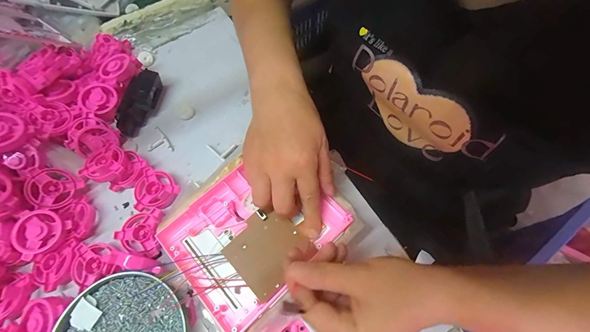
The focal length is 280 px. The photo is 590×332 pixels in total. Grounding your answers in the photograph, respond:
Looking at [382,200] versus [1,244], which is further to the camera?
[382,200]

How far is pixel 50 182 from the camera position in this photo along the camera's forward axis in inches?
13.30

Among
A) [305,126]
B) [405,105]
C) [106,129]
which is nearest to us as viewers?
[405,105]

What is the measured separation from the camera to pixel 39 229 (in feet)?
1.014

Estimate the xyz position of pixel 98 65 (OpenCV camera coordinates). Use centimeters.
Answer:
(-29.5, -15.1, 42.3)

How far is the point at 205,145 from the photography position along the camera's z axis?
0.385 meters

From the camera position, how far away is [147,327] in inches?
11.39

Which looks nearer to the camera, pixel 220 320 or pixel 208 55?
pixel 220 320

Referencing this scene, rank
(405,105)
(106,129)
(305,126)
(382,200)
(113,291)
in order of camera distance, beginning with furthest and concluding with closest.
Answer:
(382,200), (106,129), (113,291), (305,126), (405,105)

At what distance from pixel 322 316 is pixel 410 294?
65 mm

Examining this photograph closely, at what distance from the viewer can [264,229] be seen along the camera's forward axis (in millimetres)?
296

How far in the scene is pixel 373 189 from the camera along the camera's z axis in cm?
44.8

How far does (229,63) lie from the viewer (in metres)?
0.444

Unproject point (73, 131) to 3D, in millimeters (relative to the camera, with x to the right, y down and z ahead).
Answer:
(-281, -44, 356)

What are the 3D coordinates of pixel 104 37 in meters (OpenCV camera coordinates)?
(-0.287, -0.194, 0.424)

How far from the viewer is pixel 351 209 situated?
30.2 cm

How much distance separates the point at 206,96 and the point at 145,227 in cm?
20.2

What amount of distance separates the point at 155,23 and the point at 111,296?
16.42 inches

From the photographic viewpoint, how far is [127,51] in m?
0.449

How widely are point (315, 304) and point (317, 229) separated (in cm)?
9.3

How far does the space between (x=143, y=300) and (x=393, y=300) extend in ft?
0.824

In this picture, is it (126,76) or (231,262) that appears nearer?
(231,262)

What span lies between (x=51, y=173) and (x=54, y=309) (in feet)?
0.513
